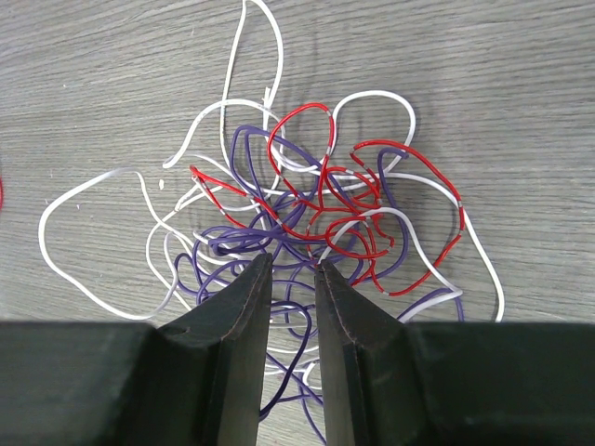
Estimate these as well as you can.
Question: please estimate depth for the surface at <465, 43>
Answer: around 13.5 cm

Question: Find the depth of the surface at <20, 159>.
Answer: around 26.3 cm

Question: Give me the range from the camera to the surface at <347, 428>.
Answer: around 7.1 cm

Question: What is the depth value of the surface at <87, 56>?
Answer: around 21.6 cm

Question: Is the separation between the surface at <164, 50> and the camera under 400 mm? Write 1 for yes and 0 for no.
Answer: 1

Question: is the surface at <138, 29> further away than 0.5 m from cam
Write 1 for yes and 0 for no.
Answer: 0

